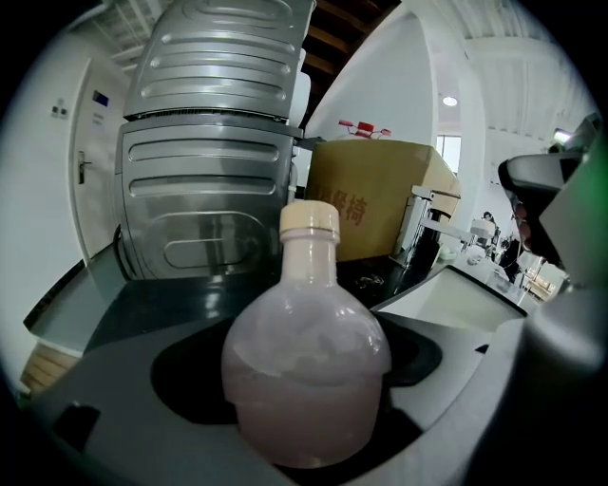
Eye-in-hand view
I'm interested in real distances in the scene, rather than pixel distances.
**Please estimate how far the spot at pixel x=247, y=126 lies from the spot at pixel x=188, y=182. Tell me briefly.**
That's roughly 0.207 m.

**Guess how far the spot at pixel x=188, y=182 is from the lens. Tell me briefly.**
0.288 m, roughly.

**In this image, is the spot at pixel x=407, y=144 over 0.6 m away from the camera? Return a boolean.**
False

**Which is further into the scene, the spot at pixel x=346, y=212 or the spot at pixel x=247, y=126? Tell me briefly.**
Farther: the spot at pixel x=346, y=212

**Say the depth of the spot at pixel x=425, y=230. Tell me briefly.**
It's 0.255 m away.

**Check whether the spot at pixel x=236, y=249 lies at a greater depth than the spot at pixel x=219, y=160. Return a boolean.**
True

